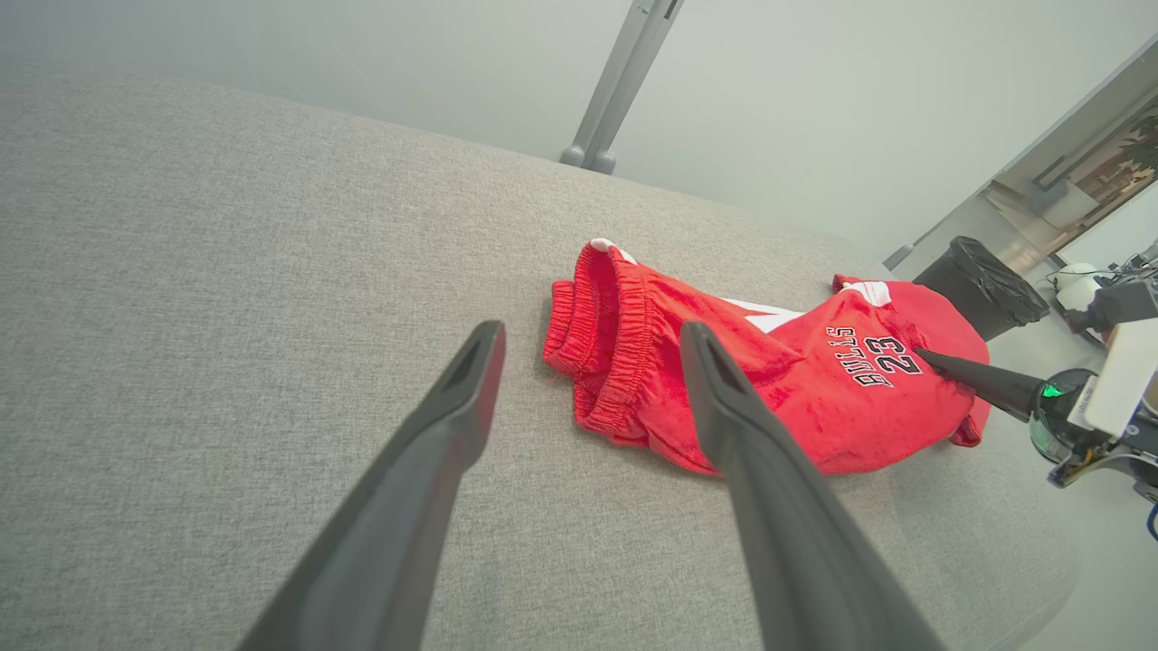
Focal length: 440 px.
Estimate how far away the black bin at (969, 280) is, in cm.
103.8
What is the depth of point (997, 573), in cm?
35.0
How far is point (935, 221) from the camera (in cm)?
115.0
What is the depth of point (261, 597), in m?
0.164
